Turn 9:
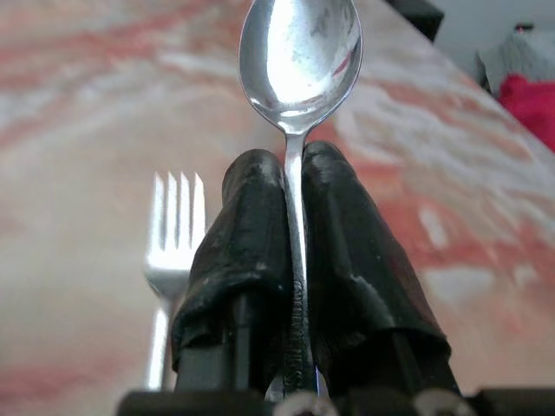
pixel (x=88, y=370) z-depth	0.126 m
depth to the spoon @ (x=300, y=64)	0.117 m
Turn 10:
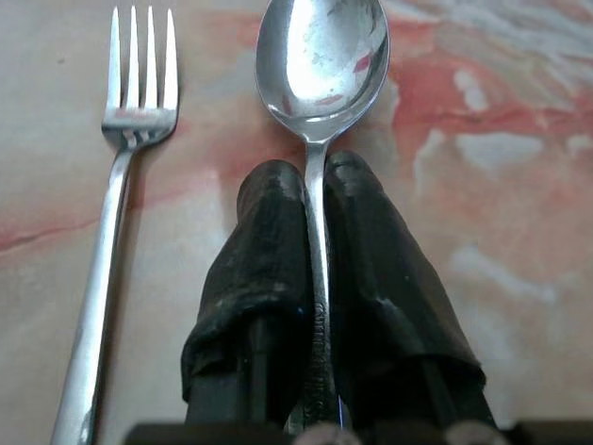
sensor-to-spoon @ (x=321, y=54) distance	0.130 m
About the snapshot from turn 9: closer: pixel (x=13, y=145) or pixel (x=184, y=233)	pixel (x=184, y=233)
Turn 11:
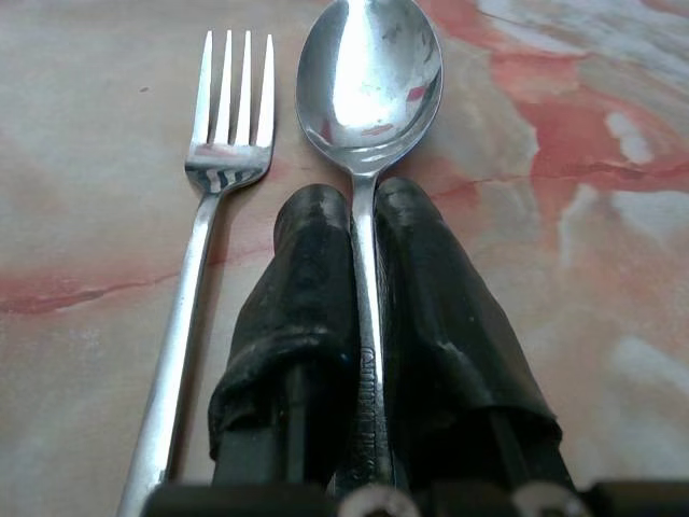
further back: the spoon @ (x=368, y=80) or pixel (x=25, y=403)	the spoon @ (x=368, y=80)
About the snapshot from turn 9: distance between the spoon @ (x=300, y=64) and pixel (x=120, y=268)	0.116 m
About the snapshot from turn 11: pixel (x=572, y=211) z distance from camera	0.123 m
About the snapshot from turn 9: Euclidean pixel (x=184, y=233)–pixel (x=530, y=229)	0.188 m
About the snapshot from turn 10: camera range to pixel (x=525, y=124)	0.149 m
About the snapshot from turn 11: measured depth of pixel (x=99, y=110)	0.139 m
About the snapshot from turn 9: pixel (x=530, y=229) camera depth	0.195 m
